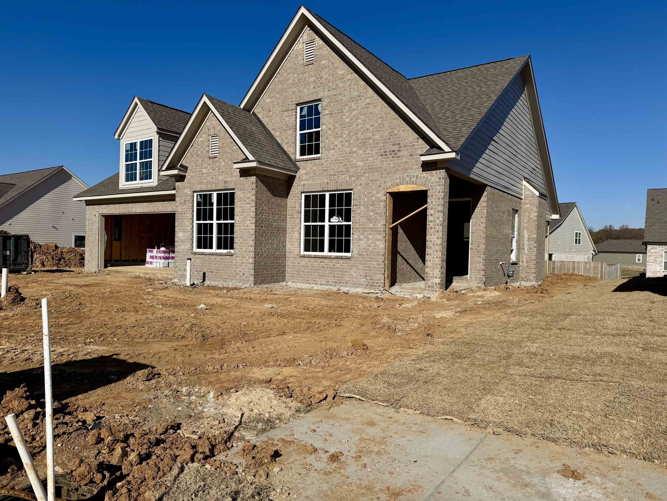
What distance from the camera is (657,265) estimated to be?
3544 centimetres

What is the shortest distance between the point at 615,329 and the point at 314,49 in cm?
1266

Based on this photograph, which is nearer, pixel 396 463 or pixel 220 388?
pixel 396 463

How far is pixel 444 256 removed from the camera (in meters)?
13.6

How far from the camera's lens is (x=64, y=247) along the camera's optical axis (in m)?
29.0

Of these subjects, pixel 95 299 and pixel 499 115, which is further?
pixel 499 115

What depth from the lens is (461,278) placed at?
17.7 metres

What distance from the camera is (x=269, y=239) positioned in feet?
51.5

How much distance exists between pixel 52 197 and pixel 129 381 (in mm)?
33823

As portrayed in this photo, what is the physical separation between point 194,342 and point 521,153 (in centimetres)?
1684

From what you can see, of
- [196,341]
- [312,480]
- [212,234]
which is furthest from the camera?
[212,234]

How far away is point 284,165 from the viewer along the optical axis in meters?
15.6

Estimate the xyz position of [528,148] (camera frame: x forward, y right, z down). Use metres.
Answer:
(20.84, 8.97, -4.69)

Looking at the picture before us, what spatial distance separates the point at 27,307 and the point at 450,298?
11.2m

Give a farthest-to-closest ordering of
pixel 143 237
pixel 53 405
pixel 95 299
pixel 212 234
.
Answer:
pixel 143 237, pixel 212 234, pixel 95 299, pixel 53 405

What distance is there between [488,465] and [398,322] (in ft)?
20.7

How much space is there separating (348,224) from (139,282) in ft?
29.0

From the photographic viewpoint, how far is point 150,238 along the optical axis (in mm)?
28359

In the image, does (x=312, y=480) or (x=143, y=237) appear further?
(x=143, y=237)

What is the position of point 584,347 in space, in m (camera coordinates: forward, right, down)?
(7.27, 4.03, 1.55)

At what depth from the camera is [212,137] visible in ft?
52.7

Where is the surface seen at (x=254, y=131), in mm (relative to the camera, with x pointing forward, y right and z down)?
(16203, -2823, -4259)

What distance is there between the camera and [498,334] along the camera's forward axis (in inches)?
330
